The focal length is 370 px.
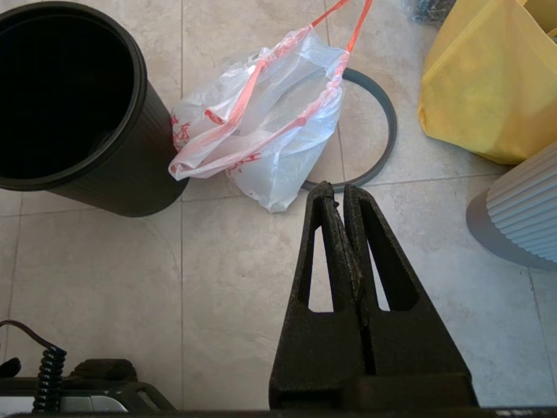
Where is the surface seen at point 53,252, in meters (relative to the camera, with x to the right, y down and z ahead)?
(-0.404, 0.079, 0.706)

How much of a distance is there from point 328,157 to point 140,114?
341mm

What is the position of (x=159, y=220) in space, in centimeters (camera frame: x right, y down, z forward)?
(-21.3, 2.2, 69.8)

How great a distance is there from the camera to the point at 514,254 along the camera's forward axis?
58.7cm

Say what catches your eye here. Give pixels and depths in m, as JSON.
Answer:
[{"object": "full trash bag", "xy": [264, 134], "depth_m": 0.549}]

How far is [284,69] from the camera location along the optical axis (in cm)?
53.7

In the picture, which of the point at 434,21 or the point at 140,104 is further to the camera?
the point at 434,21

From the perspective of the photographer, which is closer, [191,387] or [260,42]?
[191,387]

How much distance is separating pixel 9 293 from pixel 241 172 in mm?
471

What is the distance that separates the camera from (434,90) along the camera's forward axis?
624 millimetres

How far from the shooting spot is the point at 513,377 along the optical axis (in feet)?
1.914

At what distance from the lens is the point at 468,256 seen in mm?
629

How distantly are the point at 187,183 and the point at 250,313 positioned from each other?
0.263 meters

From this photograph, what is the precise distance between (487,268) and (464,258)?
0.044 metres

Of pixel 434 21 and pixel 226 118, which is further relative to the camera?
pixel 434 21

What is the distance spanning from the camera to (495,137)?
1.802 ft

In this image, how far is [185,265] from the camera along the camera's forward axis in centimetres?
67.4

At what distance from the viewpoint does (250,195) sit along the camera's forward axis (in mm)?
644
